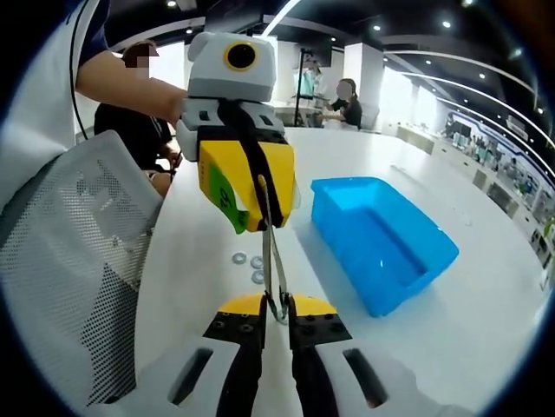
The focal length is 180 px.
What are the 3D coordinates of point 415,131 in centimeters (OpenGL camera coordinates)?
(225.3, 133.4, -218.1)

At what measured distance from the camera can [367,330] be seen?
12.1 centimetres

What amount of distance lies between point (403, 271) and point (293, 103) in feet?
8.047

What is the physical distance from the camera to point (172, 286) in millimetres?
147

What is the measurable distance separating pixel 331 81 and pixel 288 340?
4598 millimetres

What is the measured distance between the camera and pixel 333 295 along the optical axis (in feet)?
0.499

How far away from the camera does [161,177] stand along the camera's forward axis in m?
0.607

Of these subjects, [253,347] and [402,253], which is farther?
[402,253]

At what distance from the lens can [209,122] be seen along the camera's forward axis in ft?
0.337

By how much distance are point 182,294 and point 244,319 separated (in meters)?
0.100

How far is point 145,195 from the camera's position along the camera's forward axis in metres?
0.236

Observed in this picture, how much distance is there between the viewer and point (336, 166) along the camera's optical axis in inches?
16.01

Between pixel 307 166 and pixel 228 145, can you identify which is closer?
pixel 228 145

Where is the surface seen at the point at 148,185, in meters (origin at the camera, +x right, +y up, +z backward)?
(-0.214, 0.045, -0.244)

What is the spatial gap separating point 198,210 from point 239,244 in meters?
0.094

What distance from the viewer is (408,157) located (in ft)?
1.923

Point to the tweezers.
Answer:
[273,261]

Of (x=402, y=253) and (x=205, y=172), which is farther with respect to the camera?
(x=402, y=253)
